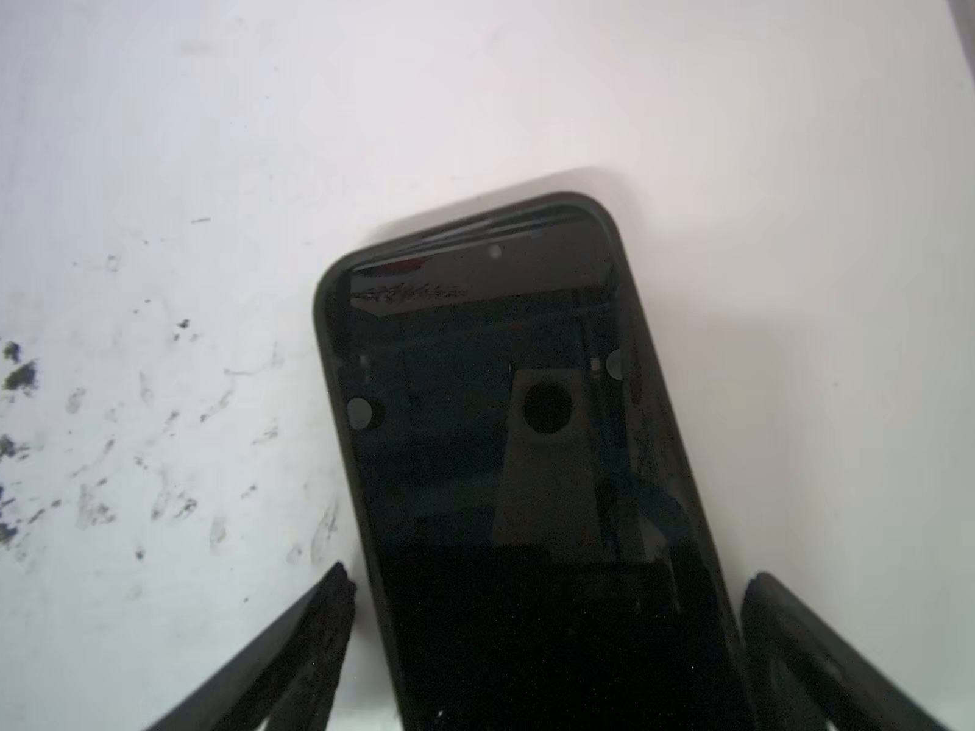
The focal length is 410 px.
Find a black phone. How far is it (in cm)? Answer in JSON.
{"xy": [549, 592], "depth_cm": 8.9}
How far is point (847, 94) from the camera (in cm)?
11.2
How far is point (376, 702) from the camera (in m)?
0.093
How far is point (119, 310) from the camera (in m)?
0.104
